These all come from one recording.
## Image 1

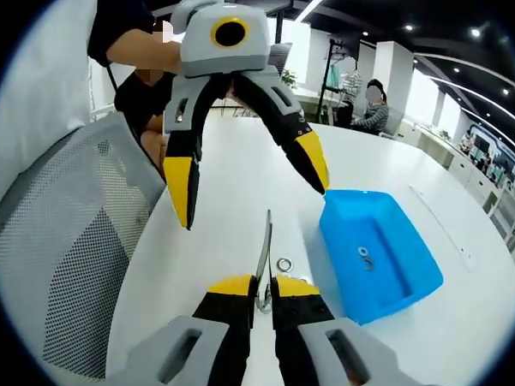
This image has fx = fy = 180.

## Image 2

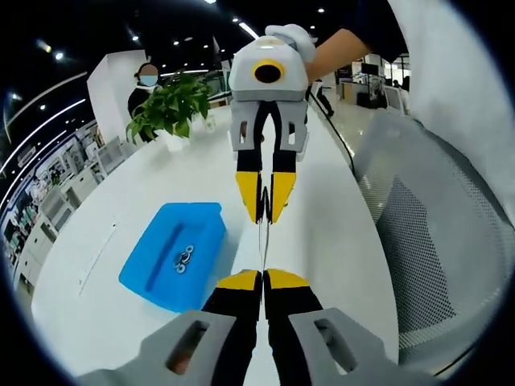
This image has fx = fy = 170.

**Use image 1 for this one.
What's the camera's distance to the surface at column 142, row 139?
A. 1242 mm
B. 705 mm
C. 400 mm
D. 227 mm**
B

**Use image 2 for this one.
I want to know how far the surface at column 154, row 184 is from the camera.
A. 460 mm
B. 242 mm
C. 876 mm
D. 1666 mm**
A

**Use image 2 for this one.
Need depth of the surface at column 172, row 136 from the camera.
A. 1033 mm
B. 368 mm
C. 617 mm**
C

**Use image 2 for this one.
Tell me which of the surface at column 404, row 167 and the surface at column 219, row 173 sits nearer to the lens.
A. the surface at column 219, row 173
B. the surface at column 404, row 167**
B

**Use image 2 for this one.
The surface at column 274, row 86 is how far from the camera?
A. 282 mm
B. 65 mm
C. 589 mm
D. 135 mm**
D

